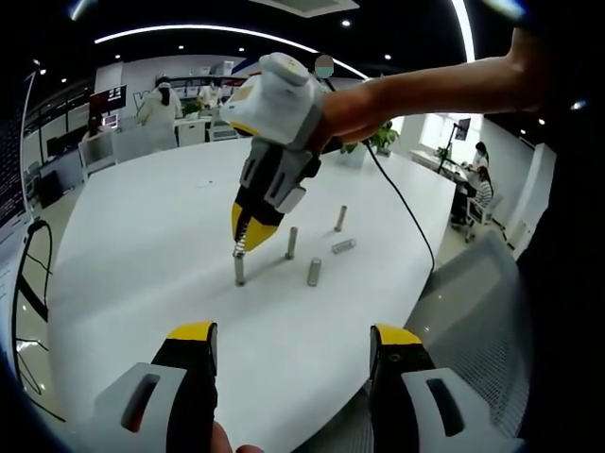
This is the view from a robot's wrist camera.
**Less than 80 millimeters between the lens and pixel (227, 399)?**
No

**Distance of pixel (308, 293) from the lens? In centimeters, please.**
28.0 centimeters

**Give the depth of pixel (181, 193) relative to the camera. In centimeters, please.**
46.5 centimeters

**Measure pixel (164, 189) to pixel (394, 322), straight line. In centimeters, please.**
63.8 centimeters

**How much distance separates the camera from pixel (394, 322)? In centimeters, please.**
25.1 centimeters

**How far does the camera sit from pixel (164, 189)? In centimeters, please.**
47.9 centimeters

